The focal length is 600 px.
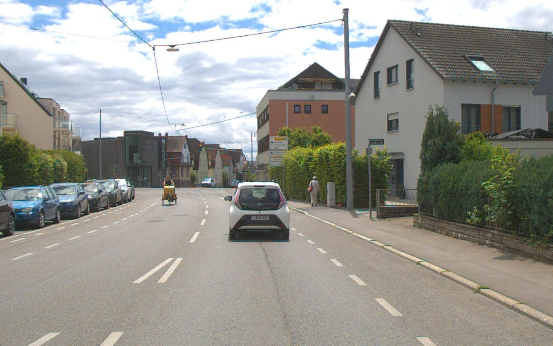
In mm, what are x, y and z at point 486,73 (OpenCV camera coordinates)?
(11687, -5272, 32987)

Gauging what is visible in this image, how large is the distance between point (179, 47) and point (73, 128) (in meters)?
43.2

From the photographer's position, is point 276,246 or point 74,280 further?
point 276,246

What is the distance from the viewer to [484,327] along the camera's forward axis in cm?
630

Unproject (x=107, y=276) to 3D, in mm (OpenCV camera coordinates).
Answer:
(-2734, 1583, 9681)

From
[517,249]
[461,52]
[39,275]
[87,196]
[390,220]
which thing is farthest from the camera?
[461,52]

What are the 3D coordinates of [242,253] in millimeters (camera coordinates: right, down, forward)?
(-728, 1618, 12615)

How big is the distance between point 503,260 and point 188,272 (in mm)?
5681

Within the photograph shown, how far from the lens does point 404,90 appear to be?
36489mm

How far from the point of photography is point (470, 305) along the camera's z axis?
738 cm

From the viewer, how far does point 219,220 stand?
2365 centimetres

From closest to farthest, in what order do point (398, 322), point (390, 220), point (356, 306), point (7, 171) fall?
point (398, 322) → point (356, 306) → point (390, 220) → point (7, 171)

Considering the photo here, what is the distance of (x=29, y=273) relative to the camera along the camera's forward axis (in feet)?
33.4

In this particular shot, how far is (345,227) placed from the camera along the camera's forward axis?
1951cm

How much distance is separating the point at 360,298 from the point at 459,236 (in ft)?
25.2

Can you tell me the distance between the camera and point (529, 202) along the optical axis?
11195 mm

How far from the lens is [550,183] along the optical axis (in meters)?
10.5

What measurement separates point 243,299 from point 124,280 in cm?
251

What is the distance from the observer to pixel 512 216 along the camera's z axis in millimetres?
11659

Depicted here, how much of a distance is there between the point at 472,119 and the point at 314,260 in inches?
963

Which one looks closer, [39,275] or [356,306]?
[356,306]

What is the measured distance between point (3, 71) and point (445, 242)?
55330mm

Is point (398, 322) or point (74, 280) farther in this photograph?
point (74, 280)
